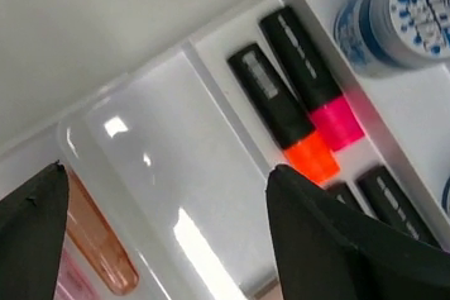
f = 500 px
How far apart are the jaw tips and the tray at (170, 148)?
18.9 cm
